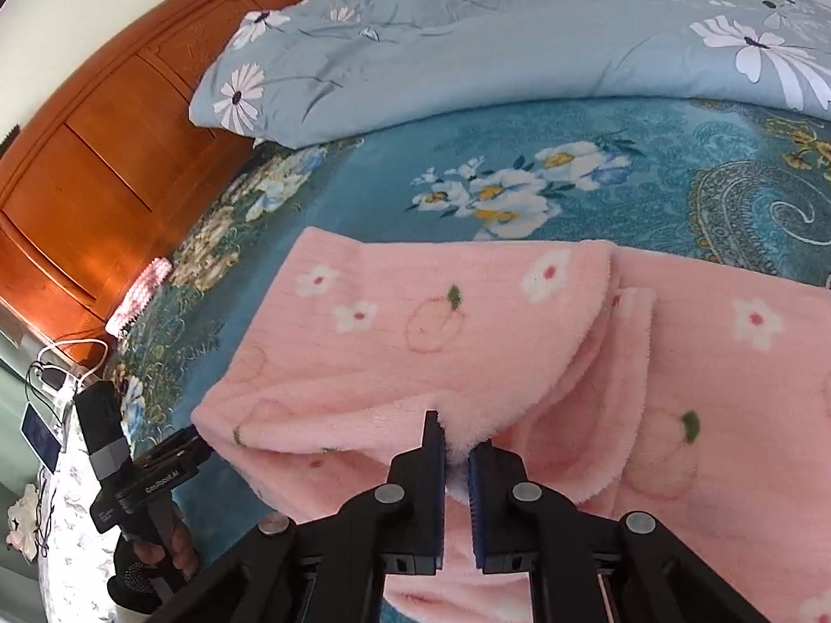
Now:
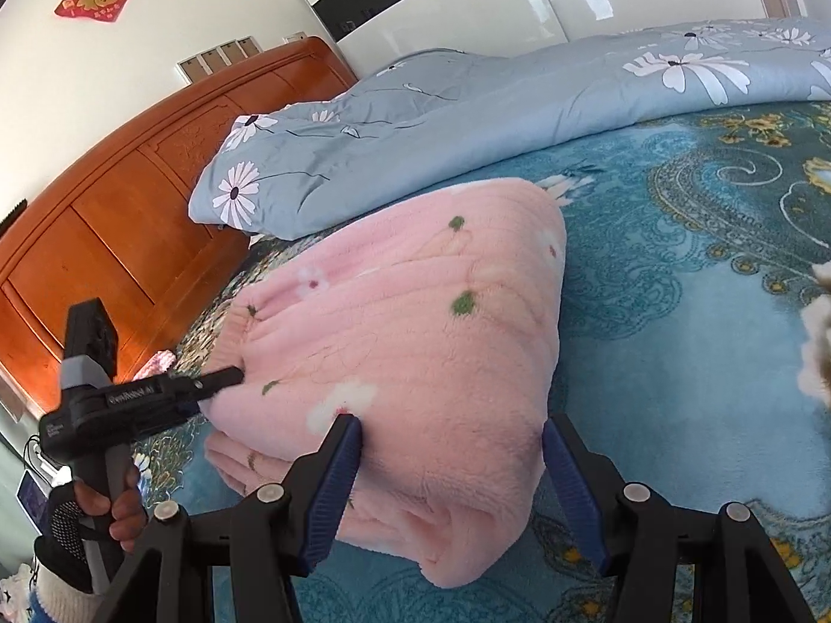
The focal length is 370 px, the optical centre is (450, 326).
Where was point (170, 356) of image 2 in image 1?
[167, 265]
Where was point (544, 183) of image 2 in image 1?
[571, 149]
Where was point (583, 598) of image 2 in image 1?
out of view
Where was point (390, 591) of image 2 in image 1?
hidden
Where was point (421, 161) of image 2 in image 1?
[439, 84]
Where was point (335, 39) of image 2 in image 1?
out of view
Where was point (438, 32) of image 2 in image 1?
out of view
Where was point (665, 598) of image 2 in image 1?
on the gripper
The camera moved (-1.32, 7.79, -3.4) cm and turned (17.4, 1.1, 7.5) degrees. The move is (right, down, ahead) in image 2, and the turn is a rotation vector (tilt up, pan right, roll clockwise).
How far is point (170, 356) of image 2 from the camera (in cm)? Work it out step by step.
In image 1: (167, 265)
Lens distortion: too large to triangulate
Depth ≈ 69.8 cm
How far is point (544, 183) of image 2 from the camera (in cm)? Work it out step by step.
In image 1: (571, 149)
Lens distortion: too large to triangulate
Depth ≈ 40.3 cm
